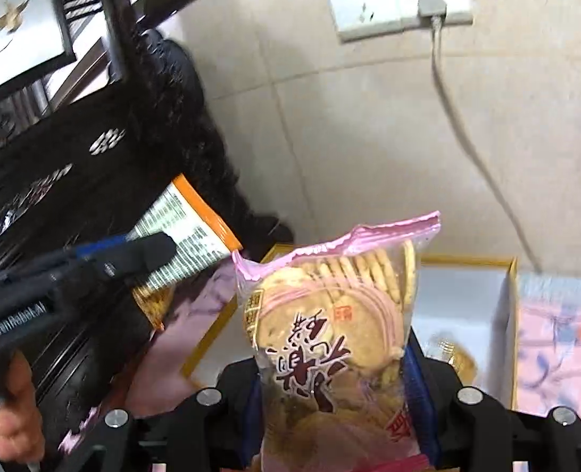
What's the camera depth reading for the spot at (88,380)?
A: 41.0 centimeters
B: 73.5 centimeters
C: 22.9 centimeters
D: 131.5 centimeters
A
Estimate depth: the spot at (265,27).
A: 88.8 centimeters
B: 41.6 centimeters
B
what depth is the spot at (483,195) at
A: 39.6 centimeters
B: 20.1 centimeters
A
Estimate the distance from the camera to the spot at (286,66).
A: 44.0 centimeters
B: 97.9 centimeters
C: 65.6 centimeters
A
